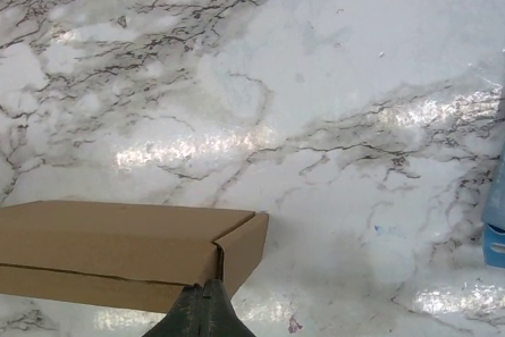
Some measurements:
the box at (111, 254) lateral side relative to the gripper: left
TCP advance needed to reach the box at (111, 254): 1.2 cm
